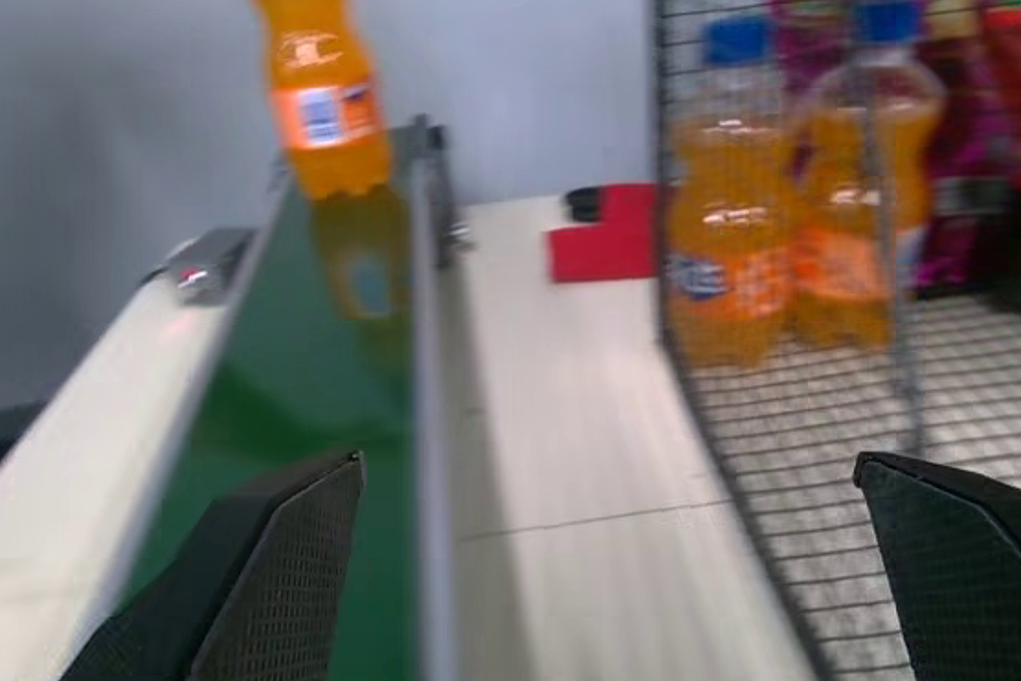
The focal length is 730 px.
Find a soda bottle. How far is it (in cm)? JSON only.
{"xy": [884, 94], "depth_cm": 31.0}
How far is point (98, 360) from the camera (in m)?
0.481
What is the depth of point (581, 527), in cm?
30.1
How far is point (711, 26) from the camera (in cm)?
30.2
